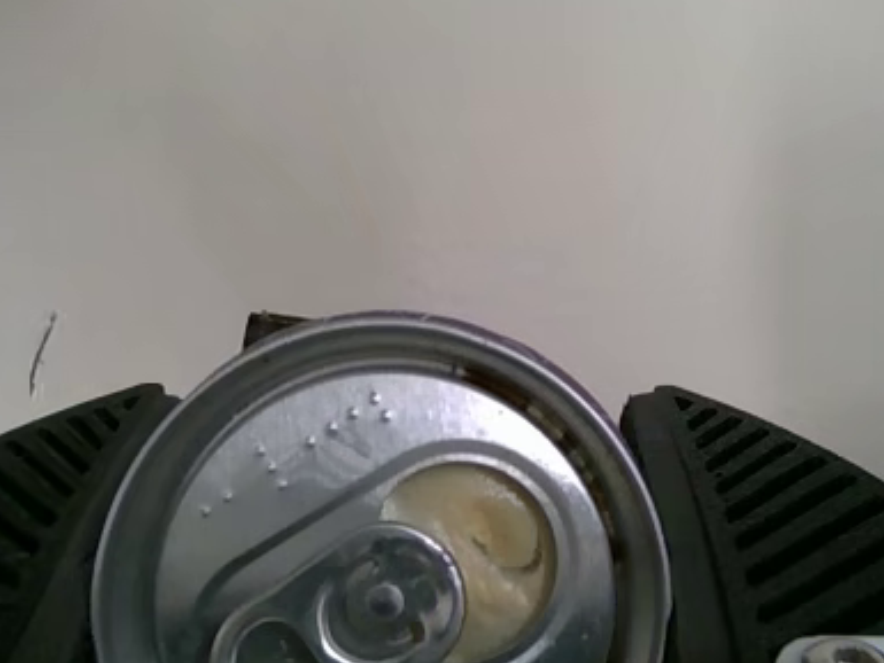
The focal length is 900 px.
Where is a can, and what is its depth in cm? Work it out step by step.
Location: (382, 576)
Edges: (92, 604), (669, 604)
Apparent size = 669 - 92 = 577 px
Real size ≈ 5.7 cm
Distance = focal length * real size / apparent size = 900 * 5.7 / 577 = 8.9 cm
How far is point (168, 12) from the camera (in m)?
0.26
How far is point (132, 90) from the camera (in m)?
0.25
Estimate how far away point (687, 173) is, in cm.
24.6
